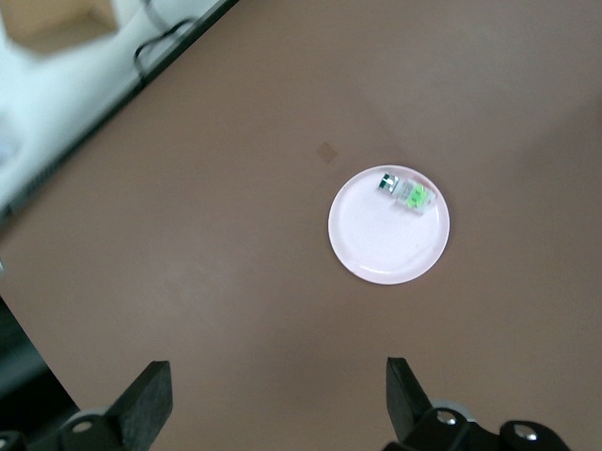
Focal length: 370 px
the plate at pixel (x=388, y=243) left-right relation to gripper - right
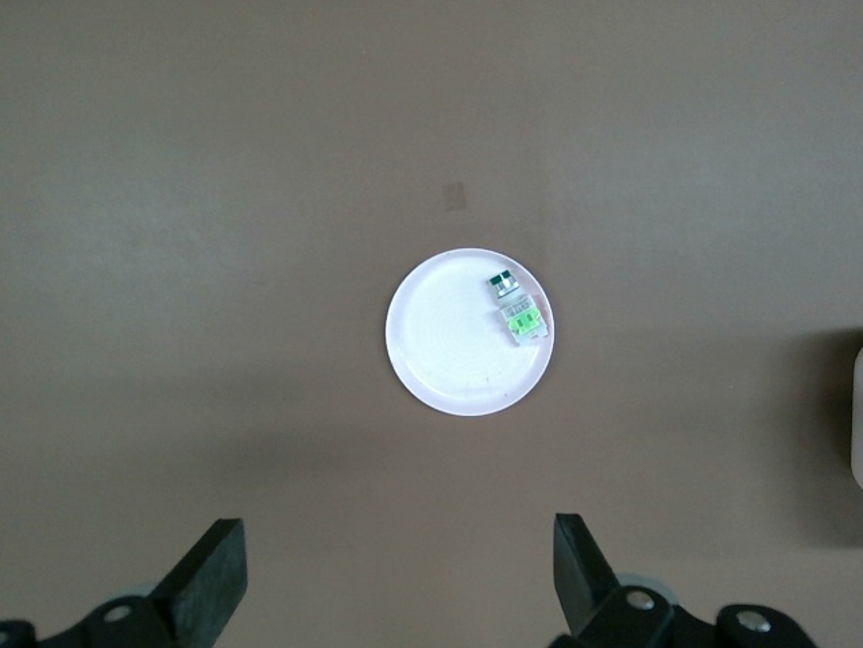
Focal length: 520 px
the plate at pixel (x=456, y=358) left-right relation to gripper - right
